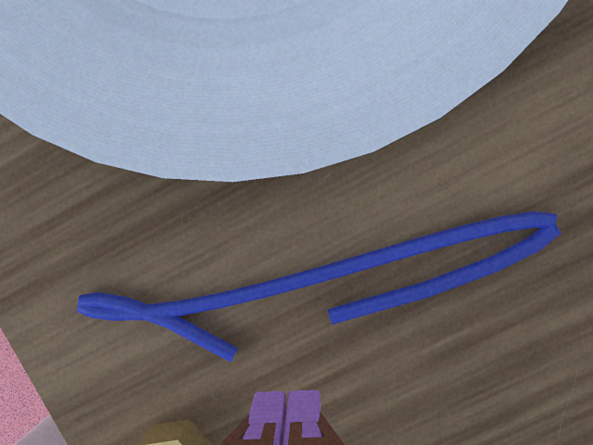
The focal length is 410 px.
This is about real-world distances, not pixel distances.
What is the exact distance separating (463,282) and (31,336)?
0.16 metres

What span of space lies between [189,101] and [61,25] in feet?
0.17

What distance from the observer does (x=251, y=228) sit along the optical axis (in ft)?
0.50

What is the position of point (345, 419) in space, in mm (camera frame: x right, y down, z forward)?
(18, 74, 155)

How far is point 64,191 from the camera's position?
0.15 metres

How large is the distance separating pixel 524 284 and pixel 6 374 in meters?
1.23

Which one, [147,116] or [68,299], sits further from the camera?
[68,299]

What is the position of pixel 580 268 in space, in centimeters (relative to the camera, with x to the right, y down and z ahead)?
(10.1, 1.6, 14.6)

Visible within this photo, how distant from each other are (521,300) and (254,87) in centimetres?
12.0

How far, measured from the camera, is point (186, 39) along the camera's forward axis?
0.14 metres

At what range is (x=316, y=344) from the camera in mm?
154

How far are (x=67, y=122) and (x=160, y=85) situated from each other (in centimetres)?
3.3

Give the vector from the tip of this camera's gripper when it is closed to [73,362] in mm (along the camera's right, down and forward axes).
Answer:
(-84, -1, 32)

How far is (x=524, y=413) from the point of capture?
0.15m

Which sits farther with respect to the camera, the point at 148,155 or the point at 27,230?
the point at 27,230

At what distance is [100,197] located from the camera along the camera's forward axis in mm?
154

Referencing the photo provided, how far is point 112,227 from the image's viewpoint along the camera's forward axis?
0.506 ft

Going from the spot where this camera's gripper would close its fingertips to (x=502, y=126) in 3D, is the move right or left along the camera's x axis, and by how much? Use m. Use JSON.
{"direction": "right", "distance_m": 0.075}

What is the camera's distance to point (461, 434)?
0.15 m

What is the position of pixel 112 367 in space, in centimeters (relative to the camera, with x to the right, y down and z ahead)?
(-7.1, 5.6, 15.9)

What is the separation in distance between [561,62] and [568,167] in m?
0.04

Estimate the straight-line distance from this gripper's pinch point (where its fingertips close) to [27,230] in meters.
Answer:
0.12

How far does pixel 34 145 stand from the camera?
0.15 m
